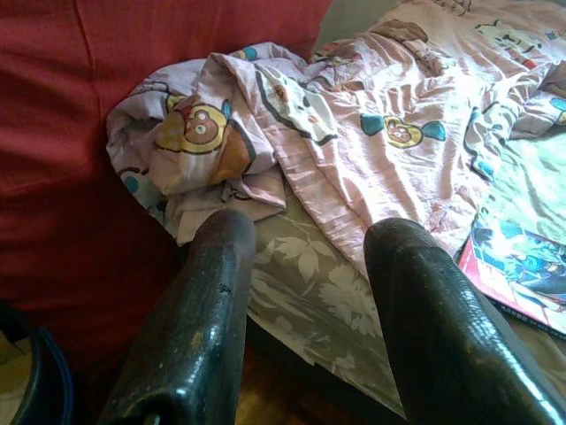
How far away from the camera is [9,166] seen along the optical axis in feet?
1.478

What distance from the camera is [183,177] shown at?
1.579ft

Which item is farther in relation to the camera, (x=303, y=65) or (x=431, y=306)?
(x=303, y=65)

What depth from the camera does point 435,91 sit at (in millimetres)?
674

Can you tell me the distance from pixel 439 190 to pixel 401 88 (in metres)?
0.272

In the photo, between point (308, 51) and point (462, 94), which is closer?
point (462, 94)

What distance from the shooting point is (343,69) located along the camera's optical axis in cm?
80.5

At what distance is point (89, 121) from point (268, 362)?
61.5cm

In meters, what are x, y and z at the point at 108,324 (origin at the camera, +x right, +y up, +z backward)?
(-0.392, -0.240, -0.769)

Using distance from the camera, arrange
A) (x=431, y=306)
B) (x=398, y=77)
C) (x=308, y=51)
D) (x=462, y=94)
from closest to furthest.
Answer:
(x=431, y=306), (x=462, y=94), (x=398, y=77), (x=308, y=51)

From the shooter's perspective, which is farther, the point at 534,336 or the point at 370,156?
the point at 370,156

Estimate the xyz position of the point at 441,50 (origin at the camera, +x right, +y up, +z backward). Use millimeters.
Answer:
(400, 427, -925)

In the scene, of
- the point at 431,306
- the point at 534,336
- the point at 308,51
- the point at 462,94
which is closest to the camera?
the point at 431,306

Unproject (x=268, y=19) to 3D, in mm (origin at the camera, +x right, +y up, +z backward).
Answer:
(-42, 402, -733)

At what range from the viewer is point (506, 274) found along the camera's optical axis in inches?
18.11

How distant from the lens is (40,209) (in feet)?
1.708

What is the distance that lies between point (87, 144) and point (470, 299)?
0.595 meters

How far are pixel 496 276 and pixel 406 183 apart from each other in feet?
0.579

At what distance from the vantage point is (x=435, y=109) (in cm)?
63.9

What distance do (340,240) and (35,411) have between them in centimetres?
46.4

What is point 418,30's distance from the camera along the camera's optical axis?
100.9 centimetres

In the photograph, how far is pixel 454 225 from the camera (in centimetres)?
49.7

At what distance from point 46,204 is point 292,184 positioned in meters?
0.367
